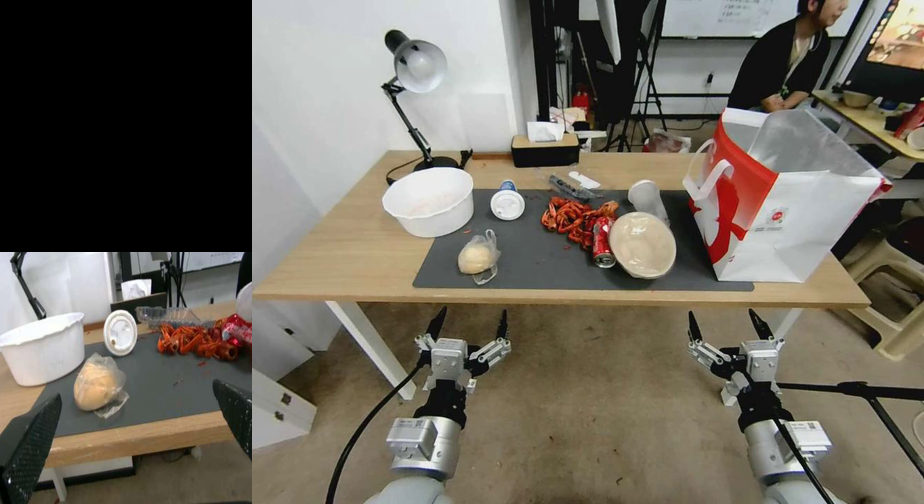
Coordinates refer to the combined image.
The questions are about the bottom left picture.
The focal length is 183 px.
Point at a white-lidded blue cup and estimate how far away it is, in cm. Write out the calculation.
Pixel: (120, 333)
Edge pixels: (103, 333), (137, 333)
Size in pixels = 137 - 103 = 34 px
True size ≈ 9.0 cm
Distance = focal length × true size / size in pixels = 183 × 9.0 / 34 = 48.4 cm
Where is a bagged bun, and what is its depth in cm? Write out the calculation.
Pixel: (98, 387)
Edge pixels: (78, 374), (128, 399)
Size in pixels = √((128 - 78)² + (399 - 374)²) = 56 px
True size ≈ 9.1 cm
Distance = focal length × true size / size in pixels = 183 × 9.1 / 56 = 29.7 cm
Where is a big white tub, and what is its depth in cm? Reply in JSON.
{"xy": [42, 346], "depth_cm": 39.5}
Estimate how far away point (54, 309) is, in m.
0.843
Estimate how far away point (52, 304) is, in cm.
83.4
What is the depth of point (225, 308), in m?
0.726
